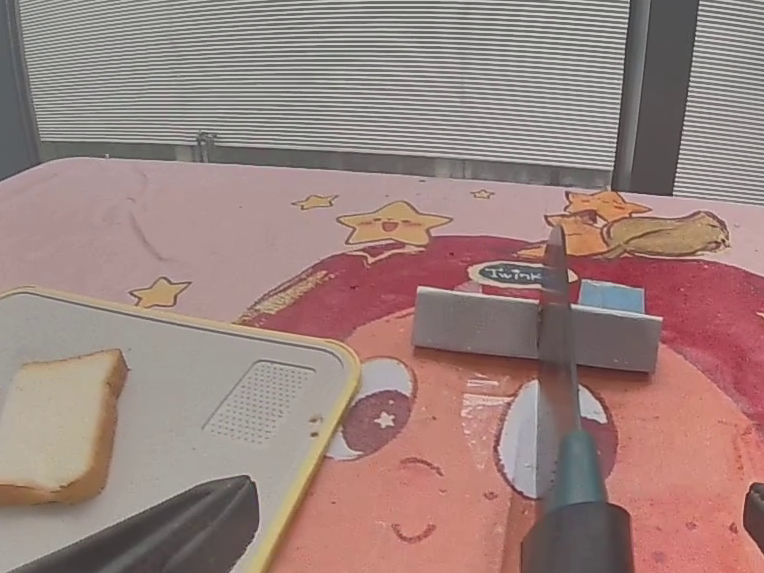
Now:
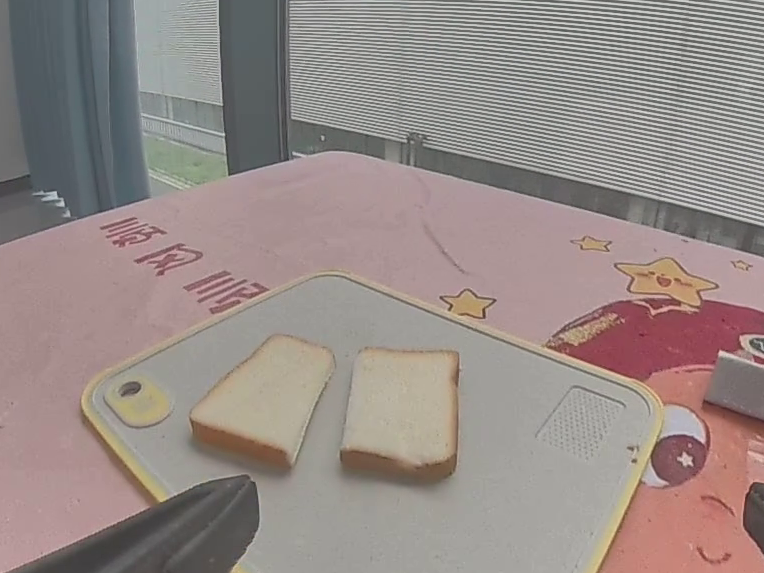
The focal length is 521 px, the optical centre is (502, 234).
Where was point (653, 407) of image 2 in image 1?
[348, 366]
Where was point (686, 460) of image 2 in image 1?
[385, 420]
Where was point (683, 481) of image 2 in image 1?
[380, 446]
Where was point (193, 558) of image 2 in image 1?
on the gripper
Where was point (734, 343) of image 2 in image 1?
[461, 276]
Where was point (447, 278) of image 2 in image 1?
[143, 270]
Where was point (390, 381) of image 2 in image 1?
[40, 397]
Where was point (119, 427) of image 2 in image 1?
out of view
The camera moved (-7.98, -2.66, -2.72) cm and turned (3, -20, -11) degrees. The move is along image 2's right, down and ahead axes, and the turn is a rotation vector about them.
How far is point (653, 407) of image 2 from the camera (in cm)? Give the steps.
Same point in image 1: (348, 366)
Lens distortion: too large to triangulate
Depth by eye ~ 26.1 cm
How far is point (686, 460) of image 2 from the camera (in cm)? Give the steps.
Same point in image 1: (385, 420)
Lens distortion: too large to triangulate
Depth by eye ~ 23.2 cm
